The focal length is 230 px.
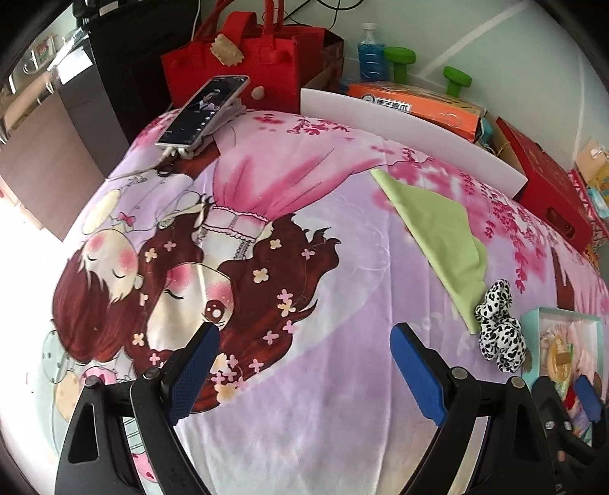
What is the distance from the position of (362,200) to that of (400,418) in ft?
0.67

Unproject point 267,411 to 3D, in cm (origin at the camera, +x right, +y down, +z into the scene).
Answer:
(-2.5, 10.6, 14.1)

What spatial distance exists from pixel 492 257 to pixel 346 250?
0.600 feet

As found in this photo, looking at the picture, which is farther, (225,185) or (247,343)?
(225,185)

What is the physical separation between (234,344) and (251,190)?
0.15 m

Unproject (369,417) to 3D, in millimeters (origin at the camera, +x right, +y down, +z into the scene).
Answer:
(49, 114, 140)

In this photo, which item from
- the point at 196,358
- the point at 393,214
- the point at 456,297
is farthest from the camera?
the point at 393,214

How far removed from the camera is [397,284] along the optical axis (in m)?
0.19

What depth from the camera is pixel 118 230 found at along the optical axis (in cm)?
18.7

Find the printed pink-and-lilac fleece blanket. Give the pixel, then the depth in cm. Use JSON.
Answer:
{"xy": [324, 419], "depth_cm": 13.9}

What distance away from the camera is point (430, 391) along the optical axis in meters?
0.07

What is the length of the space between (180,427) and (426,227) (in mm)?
288

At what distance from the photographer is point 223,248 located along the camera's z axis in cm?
19.7

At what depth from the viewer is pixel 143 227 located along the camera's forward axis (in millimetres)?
195

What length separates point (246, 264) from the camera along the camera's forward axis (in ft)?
0.63

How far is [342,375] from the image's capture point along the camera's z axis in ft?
0.51

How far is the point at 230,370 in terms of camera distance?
0.15 metres

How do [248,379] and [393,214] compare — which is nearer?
[248,379]
